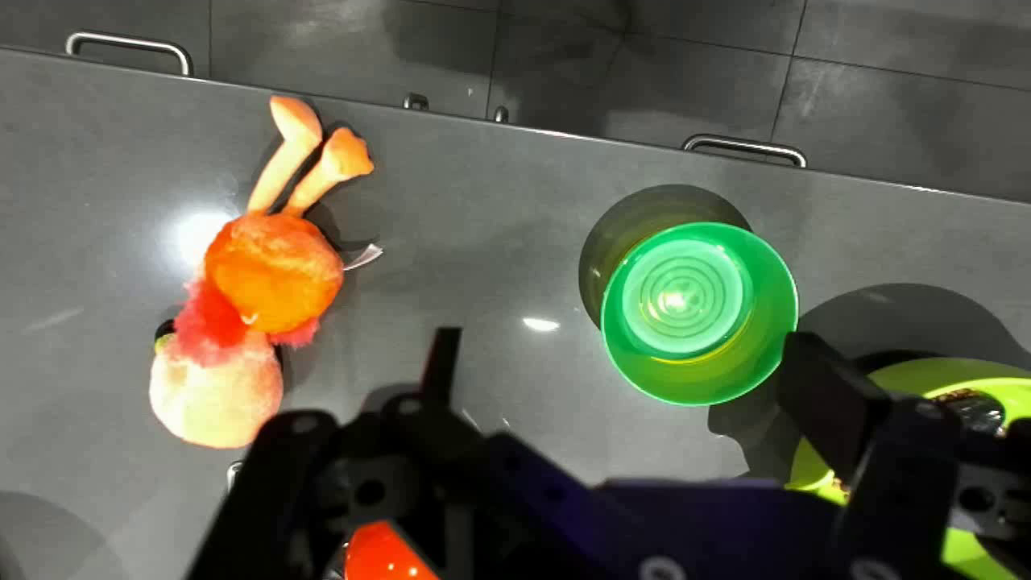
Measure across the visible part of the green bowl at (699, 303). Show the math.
Real span ≈ 12.1 cm
Opposite edges: (658, 399), (737, 227)
Span in the image = √((737 − 658)² + (399 − 227)²) = 189 px
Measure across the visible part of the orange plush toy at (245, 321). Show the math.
Real span ≈ 22.6 cm
Opposite edges: (190, 441), (334, 131)
Span in the image = √((334 − 190)² + (441 − 131)²) = 342 px
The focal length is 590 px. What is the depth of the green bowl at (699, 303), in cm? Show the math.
Depth = focal length × real span / span in the image = 590 × 12.1 / 189 = 37.8 cm
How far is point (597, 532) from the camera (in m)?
0.075
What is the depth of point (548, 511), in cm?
8.1
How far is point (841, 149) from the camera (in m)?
1.320
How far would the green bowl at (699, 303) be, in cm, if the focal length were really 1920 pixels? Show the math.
Depth = focal length × real span / span in the image = 1920 × 12.1 / 189 = 122.9 cm
